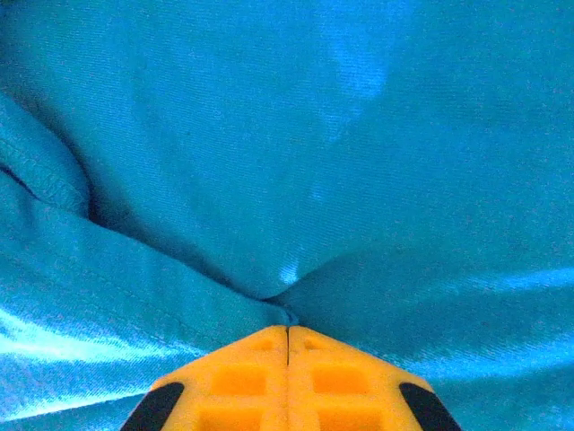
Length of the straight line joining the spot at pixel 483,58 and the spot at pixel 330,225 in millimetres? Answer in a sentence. Taking depth into account, the spot at pixel 483,58 and the spot at pixel 330,225 are 46 mm apart.
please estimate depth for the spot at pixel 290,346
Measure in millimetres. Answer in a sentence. The z-distance from the camera to the spot at pixel 290,346 is 78 mm.
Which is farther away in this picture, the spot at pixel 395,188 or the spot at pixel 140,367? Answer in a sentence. For the spot at pixel 395,188 versus the spot at pixel 140,367, the deeper object is the spot at pixel 140,367.
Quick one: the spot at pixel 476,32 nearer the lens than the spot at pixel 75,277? yes
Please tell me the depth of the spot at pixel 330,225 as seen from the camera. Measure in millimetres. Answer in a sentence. Along the camera's viewing axis, the spot at pixel 330,225 is 85 mm out.
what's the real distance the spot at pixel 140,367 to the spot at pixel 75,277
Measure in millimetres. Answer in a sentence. In the real scene, the spot at pixel 140,367 and the spot at pixel 75,277 are separated by 33 mm, point to point.
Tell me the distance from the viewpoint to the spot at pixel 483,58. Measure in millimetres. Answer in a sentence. The distance between the camera and the spot at pixel 483,58 comes out to 66 mm.
